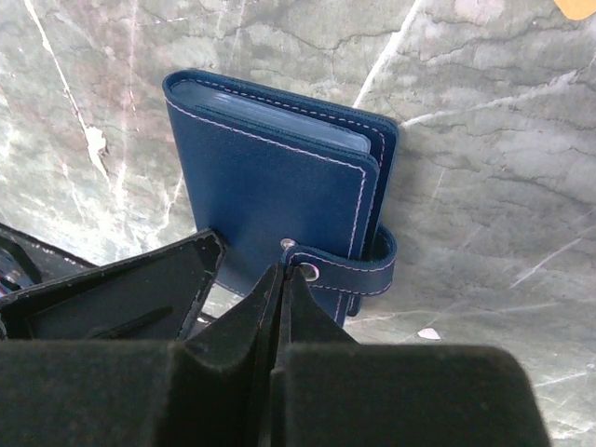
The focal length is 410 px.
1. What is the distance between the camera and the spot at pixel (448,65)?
Approximately 9.9 centimeters.
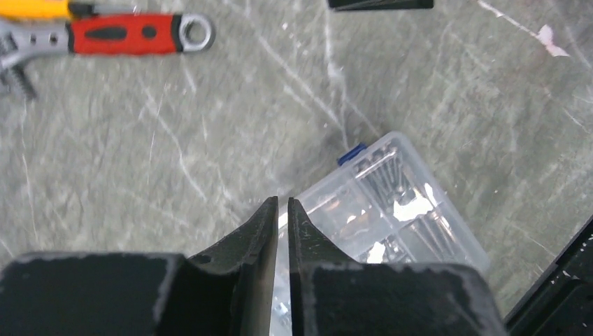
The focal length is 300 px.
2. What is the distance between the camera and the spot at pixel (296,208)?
Approximately 12.3 centimeters.
